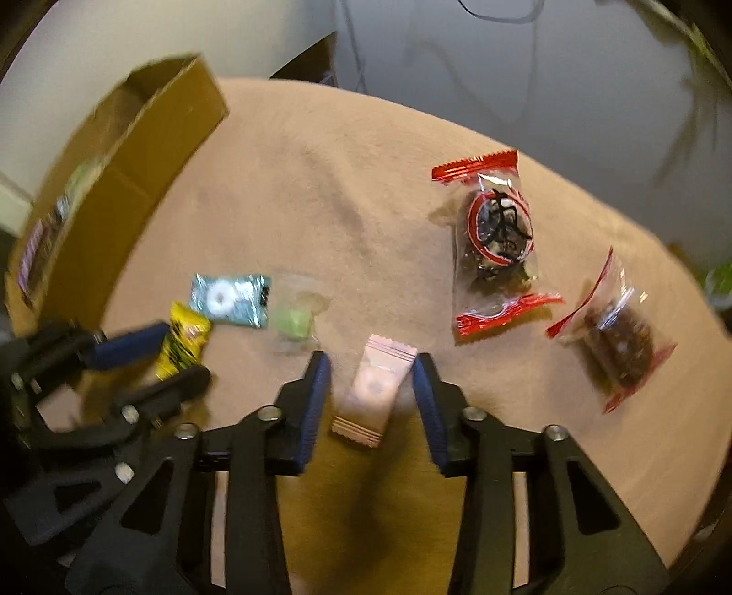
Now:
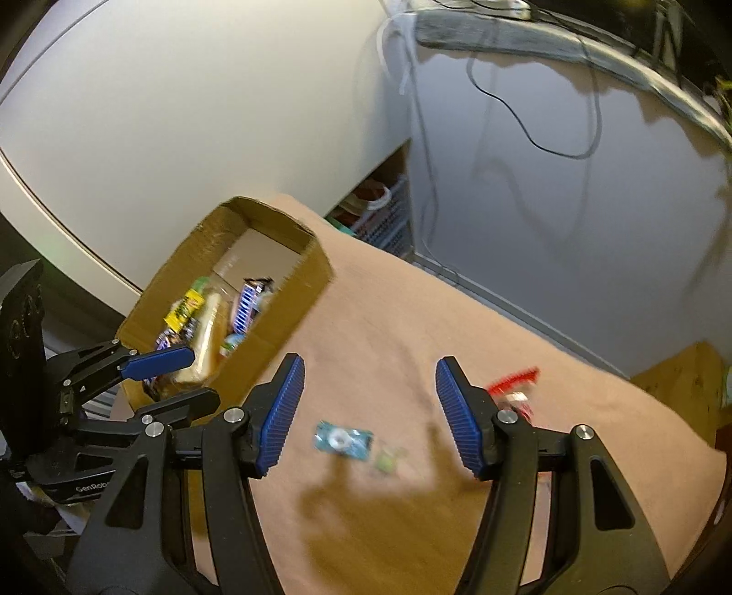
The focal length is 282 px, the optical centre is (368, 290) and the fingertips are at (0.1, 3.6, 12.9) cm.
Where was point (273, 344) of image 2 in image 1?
[154, 197]
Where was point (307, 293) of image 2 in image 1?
[191, 124]
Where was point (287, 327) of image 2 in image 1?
[168, 173]
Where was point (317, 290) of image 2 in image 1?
[207, 126]
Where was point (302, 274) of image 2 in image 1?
[180, 93]
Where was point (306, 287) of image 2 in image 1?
[188, 111]
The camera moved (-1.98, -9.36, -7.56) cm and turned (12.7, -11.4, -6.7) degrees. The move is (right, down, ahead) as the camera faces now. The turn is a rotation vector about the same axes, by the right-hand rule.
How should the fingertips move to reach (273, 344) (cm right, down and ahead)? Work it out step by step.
Match in image 1: (154, 197)
Lens distortion: too large to triangulate
Depth by eye ≈ 24.8 cm
Right of the camera ≈ -8.8 cm
Down from the camera ≈ 5.0 cm
Offset = (right, down, depth) − fingertips = (-8.8, 5.0, 24.8) − (0.1, 3.6, 12.9) = (-8.9, 1.4, 11.9) cm
If I closed now, would that point be between the fingertips? no
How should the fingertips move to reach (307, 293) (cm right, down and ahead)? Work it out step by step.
Match in image 1: (191, 124)
Lens distortion: too large to triangulate
Depth by eye ≈ 25.8 cm
Right of the camera = (x − centre x) × depth / focal length = (307 − 368) × 25.8 / 282 = -5.6 cm
Down from the camera = (y − centre y) × depth / focal length = (293 − 290) × 25.8 / 282 = 0.3 cm
Offset = (right, down, depth) − fingertips = (-5.6, 0.3, 25.8) − (0.1, 3.6, 12.9) = (-5.7, -3.3, 12.9) cm
If I closed now, would that point be between the fingertips? no
